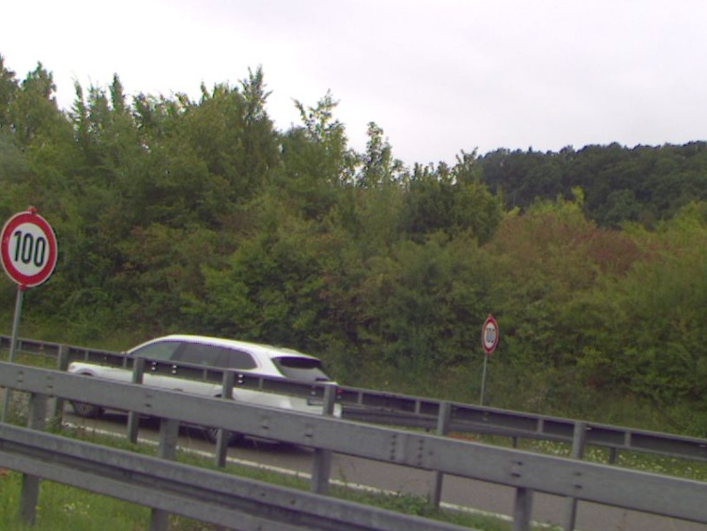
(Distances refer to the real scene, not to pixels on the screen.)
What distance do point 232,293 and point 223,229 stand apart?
15.2ft

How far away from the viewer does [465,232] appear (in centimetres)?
2869

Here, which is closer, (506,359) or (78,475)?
(78,475)

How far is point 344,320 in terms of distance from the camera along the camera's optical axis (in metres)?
27.5

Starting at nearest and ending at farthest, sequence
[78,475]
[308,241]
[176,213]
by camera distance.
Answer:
[78,475] → [308,241] → [176,213]

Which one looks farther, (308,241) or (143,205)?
(143,205)

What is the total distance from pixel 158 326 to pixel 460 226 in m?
10.4

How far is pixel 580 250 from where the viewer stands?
976 inches

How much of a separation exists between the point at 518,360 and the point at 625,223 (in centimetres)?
736

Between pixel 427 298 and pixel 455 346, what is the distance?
4.80ft

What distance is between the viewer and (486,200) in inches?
1175

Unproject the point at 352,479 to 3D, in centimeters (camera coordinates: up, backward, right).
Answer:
(-248, -1100, -1)

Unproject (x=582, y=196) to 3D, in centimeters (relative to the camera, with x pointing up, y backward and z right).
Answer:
(251, -3611, 885)

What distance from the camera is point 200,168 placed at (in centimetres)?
3205

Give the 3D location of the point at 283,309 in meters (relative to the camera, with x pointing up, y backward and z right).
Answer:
(-1.24, -26.84, -2.02)

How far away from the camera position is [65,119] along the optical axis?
36.1 meters

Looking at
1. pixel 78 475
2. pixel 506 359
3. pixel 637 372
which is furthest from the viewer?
pixel 506 359

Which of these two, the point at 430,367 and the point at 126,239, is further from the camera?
the point at 126,239

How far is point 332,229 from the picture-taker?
90.5 ft

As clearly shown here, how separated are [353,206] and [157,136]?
7867 millimetres

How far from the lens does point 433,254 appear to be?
2483 cm

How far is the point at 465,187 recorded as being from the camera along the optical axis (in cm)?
2852

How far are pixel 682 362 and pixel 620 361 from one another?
148 cm
